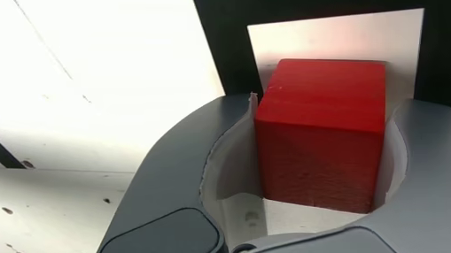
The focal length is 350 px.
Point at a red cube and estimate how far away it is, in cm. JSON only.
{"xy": [324, 129], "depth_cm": 10.4}
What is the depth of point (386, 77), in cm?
13.5
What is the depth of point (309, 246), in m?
0.060
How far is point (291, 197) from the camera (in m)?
0.124
